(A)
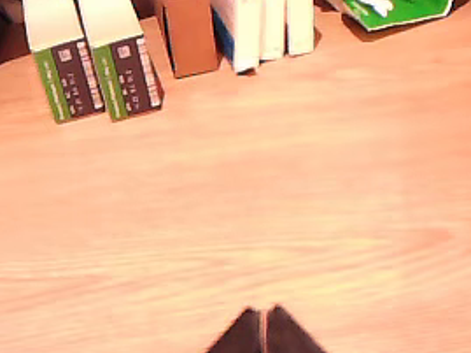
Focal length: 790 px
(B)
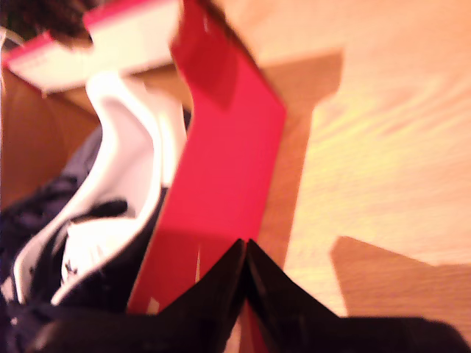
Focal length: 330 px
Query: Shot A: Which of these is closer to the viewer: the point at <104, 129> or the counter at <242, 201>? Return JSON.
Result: {"result": "counter at <242, 201>"}
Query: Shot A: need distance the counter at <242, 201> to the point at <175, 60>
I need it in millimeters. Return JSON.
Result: {"result_mm": 151}
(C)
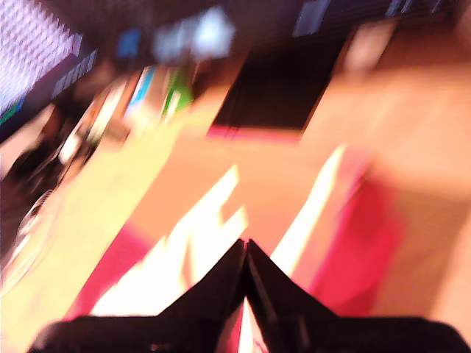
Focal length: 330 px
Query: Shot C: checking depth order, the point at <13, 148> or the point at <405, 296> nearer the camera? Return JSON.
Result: {"result": "point at <405, 296>"}
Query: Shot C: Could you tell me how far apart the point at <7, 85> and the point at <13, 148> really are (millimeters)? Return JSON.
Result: {"result_mm": 201}
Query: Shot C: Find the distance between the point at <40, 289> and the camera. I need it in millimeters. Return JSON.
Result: {"result_mm": 606}
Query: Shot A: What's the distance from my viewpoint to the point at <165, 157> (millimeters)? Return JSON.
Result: {"result_mm": 425}
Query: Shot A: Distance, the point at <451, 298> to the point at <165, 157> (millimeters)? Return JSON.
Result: {"result_mm": 180}
